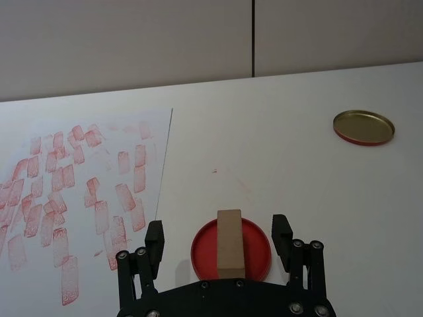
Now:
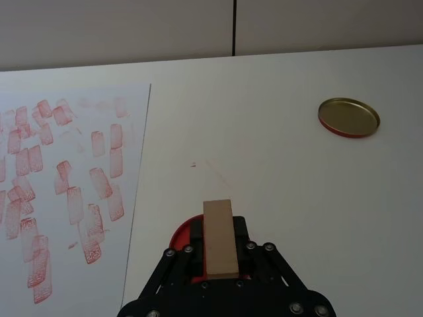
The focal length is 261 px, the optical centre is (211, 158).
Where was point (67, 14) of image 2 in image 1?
[99, 51]
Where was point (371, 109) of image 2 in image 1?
[386, 119]
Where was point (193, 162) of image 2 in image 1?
[210, 175]
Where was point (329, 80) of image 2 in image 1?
[343, 95]
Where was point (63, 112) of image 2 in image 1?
[93, 135]
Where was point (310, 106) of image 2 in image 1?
[324, 120]
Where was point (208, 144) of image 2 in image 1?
[225, 159]
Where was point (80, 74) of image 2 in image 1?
[110, 103]
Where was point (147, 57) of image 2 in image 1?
[168, 84]
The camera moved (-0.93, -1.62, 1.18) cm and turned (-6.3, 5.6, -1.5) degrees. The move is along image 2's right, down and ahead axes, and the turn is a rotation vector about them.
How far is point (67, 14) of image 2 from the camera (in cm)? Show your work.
In image 1: (99, 51)
Lens distortion: small
Corrected for the turn = (99, 51) rotated by (6.3, -5.6, 1.5) degrees = (64, 6)
Shift in y = 6 - 14 = -8 px, too small to triangulate
Estimated depth ≈ 32.6 cm
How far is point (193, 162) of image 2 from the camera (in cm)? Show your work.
In image 1: (210, 175)
Lens distortion: small
Corrected for the turn = (210, 175) rotated by (6.3, -5.6, 1.5) degrees = (184, 146)
Shift in y = 146 - 162 = -16 px
Pixels from centre = 146 - 158 = -12 px
Depth = (focal length * move down - pixels from centre * move ahead) / shift = (261 * (-1.62) - (-12) * 1.18) / (-16) = (-422.82 - (-14.16)) / (-16) = -408.66 / (-16) = 25.5 cm
